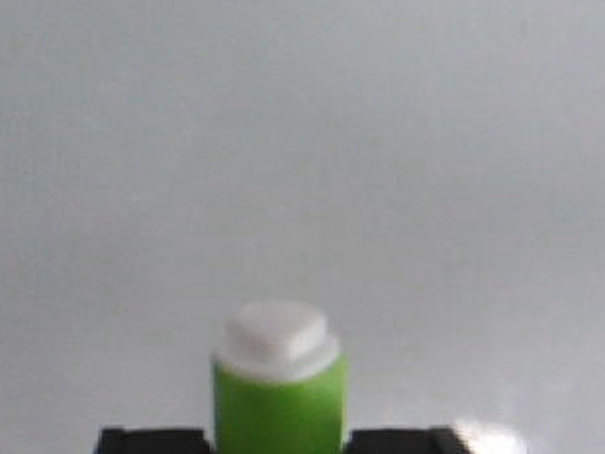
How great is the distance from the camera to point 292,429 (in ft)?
0.333

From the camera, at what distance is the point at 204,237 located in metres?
0.162

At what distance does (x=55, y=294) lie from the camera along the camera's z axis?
0.532ft

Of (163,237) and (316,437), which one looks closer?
(316,437)

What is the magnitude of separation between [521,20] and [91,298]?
8.5 centimetres

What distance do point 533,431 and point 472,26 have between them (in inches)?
2.75

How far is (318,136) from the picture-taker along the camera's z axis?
160 mm

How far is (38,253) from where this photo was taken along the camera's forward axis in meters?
0.161

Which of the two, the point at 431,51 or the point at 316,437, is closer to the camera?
the point at 316,437

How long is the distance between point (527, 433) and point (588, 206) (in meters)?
0.040

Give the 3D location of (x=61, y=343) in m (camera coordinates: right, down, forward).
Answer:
(-0.041, 0.020, 0.163)

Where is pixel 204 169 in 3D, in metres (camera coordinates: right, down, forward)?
(-0.016, -0.010, 0.160)

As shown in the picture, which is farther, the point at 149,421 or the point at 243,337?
the point at 149,421

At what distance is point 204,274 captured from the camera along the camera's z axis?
163 millimetres

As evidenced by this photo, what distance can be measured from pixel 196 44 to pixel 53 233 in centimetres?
4.0

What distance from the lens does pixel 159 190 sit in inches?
6.33

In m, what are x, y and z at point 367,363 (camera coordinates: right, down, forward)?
(0.011, 0.023, 0.166)

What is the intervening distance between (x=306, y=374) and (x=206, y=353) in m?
0.067

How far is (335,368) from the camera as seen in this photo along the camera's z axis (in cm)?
10.5

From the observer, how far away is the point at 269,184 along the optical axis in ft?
0.529

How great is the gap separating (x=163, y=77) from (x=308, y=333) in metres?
0.067
